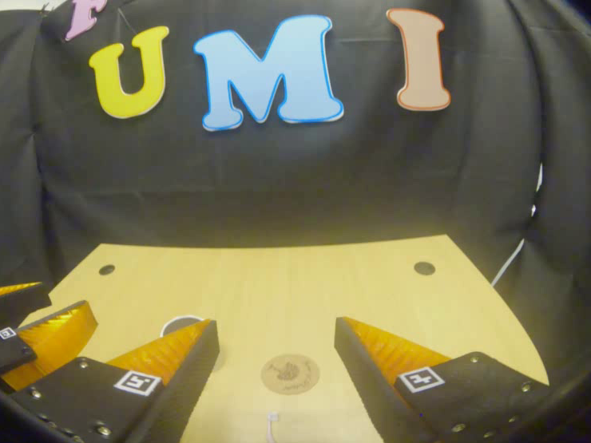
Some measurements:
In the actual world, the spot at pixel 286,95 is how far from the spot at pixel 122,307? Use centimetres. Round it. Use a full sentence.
As the crow flies, the spot at pixel 286,95 to the spot at pixel 122,307 is 58 cm.
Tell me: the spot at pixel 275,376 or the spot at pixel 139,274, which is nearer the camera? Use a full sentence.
Of the spot at pixel 275,376 and the spot at pixel 139,274, the shallower in depth is the spot at pixel 275,376.
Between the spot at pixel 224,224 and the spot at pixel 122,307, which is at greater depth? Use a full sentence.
Of the spot at pixel 224,224 and the spot at pixel 122,307, the more distant from the viewpoint is the spot at pixel 224,224.
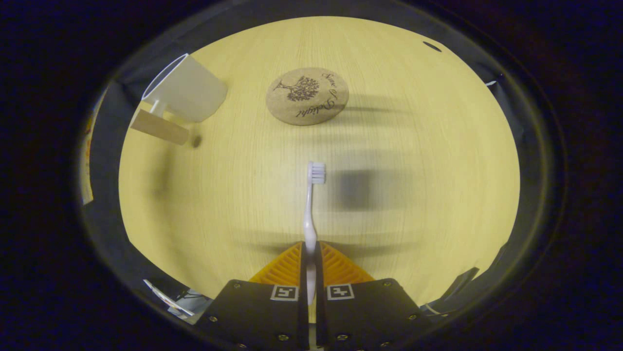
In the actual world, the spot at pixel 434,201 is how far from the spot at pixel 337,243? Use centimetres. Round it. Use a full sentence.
As the crow flies, the spot at pixel 434,201 to the spot at pixel 337,243 is 10 cm.
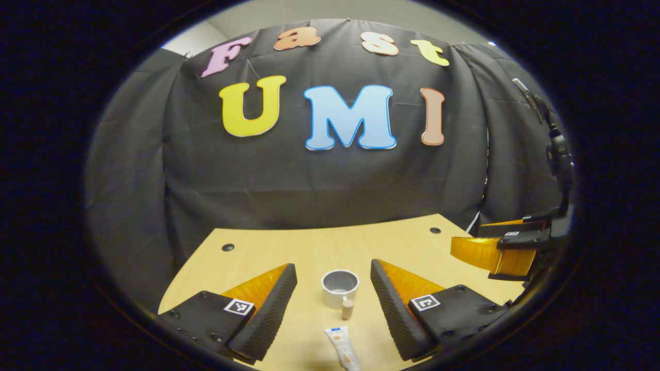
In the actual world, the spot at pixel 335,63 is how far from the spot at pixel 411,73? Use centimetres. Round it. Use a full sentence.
As the crow flies, the spot at pixel 335,63 to the spot at pixel 411,73 is 22 cm.
